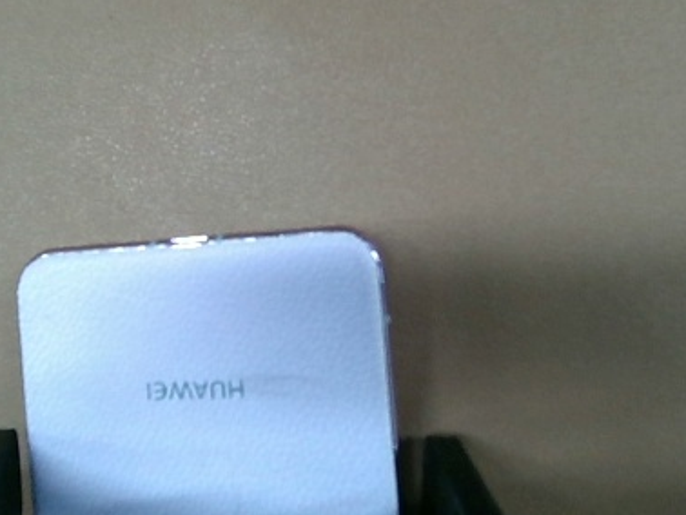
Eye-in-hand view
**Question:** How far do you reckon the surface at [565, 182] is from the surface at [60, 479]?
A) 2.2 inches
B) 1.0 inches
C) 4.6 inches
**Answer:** C) 4.6 inches

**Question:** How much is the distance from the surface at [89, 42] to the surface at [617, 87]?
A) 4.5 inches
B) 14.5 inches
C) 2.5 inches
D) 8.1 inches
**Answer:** A) 4.5 inches

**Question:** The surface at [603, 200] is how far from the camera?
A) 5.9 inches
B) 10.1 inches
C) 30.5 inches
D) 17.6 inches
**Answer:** A) 5.9 inches

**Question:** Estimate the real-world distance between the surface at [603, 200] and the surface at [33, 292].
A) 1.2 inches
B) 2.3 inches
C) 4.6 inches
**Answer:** C) 4.6 inches

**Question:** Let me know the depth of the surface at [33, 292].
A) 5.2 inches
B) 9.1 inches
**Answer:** A) 5.2 inches

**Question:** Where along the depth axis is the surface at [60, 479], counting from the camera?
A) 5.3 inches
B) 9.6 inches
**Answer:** A) 5.3 inches

